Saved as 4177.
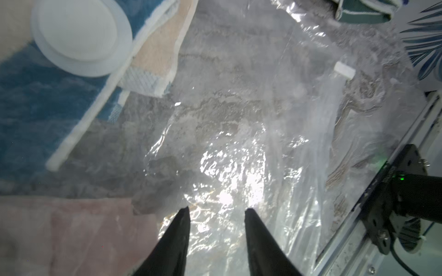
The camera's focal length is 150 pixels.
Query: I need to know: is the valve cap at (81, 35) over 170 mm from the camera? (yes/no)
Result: No
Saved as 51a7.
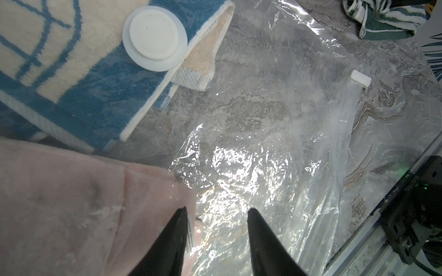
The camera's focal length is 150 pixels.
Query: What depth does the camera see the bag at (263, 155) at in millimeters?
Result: I'd say 194 mm.
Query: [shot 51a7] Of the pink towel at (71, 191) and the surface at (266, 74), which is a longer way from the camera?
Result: The surface at (266, 74), I'd say.
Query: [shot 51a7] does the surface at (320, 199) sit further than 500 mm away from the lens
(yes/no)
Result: No
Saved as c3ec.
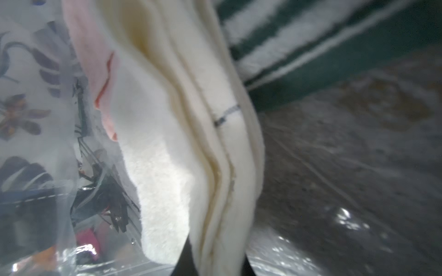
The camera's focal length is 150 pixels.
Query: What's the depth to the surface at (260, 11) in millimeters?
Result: Its depth is about 73 mm.
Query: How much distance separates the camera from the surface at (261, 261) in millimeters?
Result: It's roughly 106 mm from the lens.
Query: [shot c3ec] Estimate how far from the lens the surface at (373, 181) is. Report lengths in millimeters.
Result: Looks like 62 mm.
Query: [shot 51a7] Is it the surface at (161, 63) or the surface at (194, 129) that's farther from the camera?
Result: It would be the surface at (194, 129).
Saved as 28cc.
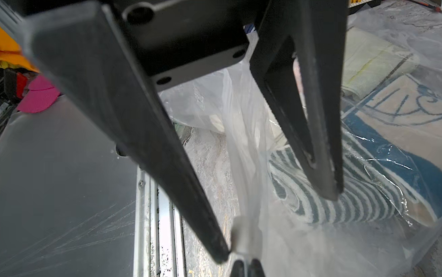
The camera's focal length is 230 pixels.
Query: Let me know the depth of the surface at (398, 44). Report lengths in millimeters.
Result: I'd say 500 mm.
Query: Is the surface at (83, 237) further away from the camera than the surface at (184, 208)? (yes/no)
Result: Yes
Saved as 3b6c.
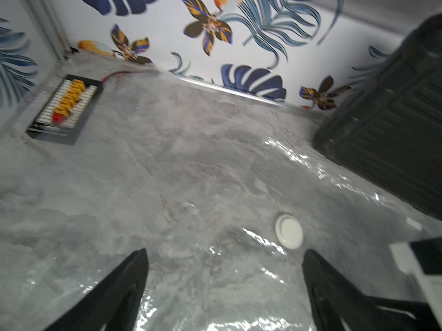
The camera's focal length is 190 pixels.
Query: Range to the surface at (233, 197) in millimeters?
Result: I'd say 359 mm.
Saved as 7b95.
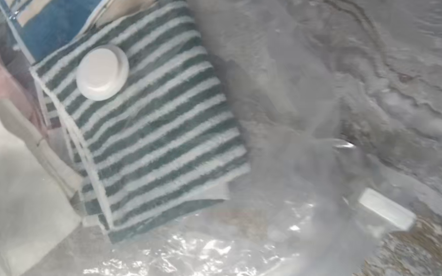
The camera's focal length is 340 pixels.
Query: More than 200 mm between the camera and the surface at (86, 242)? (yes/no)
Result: Yes
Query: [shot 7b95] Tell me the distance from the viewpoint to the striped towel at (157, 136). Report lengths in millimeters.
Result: Roughly 333 mm.
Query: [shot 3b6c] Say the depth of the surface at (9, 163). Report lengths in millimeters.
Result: About 310 mm.
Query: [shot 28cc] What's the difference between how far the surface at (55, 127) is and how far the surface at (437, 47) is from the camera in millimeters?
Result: My estimate is 229 mm.
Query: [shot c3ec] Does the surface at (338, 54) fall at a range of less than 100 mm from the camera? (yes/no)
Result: Yes
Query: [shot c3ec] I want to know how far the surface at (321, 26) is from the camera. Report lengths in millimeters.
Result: I'd estimate 62 mm.
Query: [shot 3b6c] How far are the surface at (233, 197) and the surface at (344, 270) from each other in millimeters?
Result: I get 239 mm.
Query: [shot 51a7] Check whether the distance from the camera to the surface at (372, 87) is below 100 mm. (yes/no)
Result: No
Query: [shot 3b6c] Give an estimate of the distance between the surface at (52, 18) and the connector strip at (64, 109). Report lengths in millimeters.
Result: My estimate is 229 mm.
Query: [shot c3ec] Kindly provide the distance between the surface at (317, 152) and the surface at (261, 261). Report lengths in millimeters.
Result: Straight line: 82 mm.
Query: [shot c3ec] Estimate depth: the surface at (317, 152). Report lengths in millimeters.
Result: It's roughly 73 mm from the lens.
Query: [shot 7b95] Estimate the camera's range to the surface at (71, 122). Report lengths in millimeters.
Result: Looks like 343 mm.
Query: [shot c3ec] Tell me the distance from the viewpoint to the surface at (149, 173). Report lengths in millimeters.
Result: 135 mm.
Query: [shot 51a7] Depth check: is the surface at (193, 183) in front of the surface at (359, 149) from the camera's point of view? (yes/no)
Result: Yes
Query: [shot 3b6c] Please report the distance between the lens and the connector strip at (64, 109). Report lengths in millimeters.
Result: 362 mm or so.
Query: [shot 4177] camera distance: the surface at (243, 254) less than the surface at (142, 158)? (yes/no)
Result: No
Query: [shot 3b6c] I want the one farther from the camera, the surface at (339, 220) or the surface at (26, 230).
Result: The surface at (339, 220) lies farther out.
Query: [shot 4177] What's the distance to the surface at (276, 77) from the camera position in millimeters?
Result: Estimated at 203 mm.
